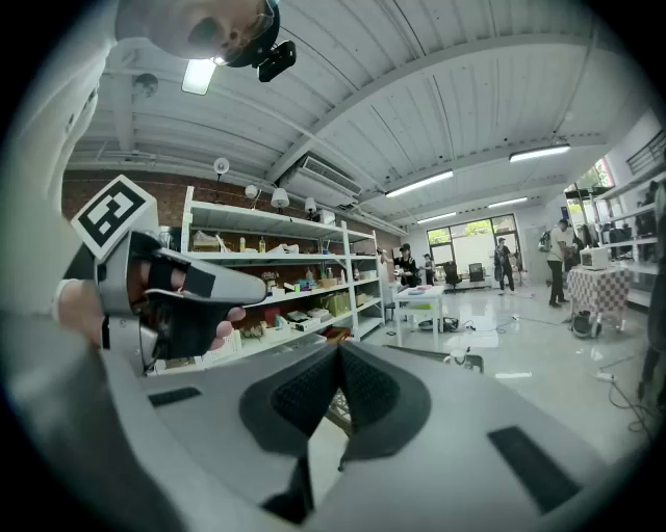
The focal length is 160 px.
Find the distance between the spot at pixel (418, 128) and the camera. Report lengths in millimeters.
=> Around 1515 mm
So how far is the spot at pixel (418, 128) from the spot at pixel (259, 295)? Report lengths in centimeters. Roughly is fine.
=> Around 255 cm
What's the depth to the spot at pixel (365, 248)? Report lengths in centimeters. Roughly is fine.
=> Around 409 cm
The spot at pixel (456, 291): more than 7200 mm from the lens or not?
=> No
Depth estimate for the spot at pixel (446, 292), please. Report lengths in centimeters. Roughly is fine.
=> Around 488 cm
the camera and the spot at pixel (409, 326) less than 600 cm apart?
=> Yes
